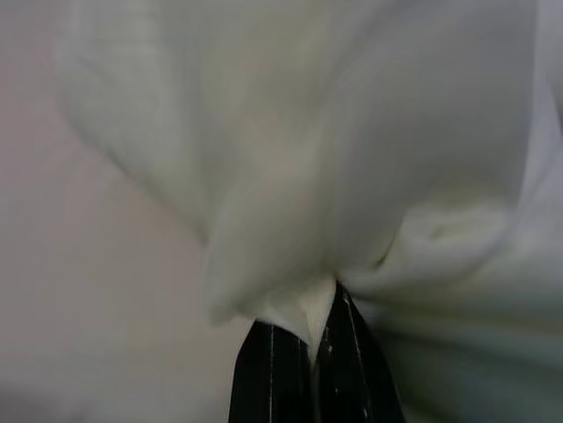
[INFO] lens-to-surface at (322, 355) distance: 74 mm
[INFO] depth reading for the surface at (468, 214): 72 mm
[INFO] the surface at (454, 212)–the surface at (322, 355) distance: 37 mm
[INFO] the surface at (314, 385) camera depth: 74 mm
[INFO] Euclidean the surface at (454, 258)–the surface at (429, 211): 10 mm
[INFO] depth to the surface at (454, 212): 73 mm
[INFO] depth reading for the surface at (429, 211): 73 mm
